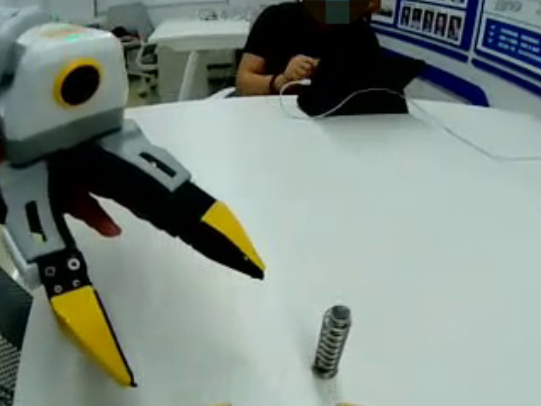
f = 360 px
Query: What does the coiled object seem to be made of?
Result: Shiny metal
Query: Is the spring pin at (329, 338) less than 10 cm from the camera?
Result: No.
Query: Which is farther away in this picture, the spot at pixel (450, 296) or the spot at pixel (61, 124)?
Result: spot at pixel (450, 296)
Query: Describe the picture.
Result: A gripper with yellow-tipped fingers is over a white table with a small metal spring standing on it, while a person in a dark shirt sits at the far side.
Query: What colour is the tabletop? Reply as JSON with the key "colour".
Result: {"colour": "white"}
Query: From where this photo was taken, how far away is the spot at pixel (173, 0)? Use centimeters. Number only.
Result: 377.4
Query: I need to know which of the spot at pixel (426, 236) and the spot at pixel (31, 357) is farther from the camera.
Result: spot at pixel (426, 236)
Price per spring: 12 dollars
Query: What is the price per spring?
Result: 12 dollars
